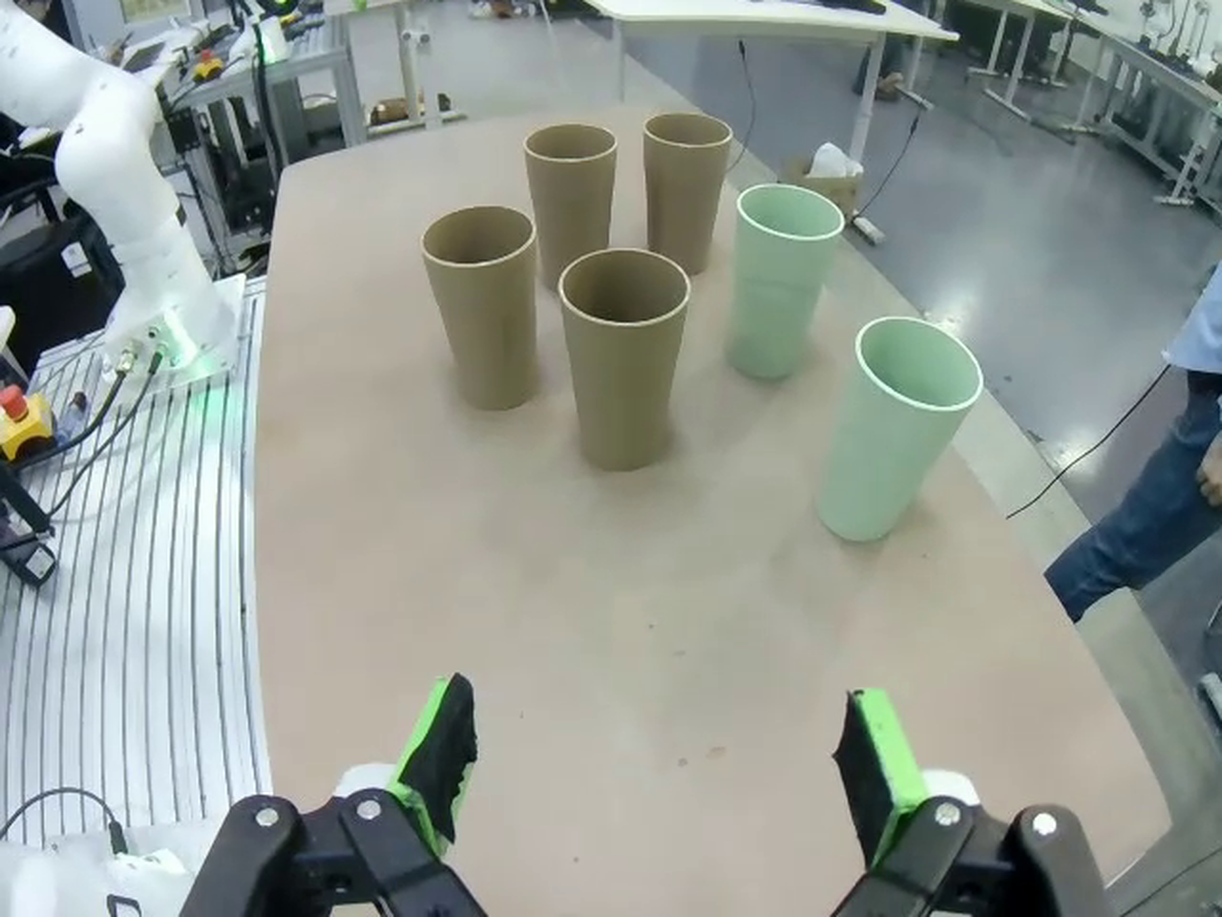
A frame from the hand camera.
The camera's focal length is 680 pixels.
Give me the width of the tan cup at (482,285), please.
Roughly 7.2 cm.
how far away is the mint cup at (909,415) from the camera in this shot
Maybe 38.1 cm.
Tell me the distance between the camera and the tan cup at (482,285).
I'd estimate 46.8 cm.
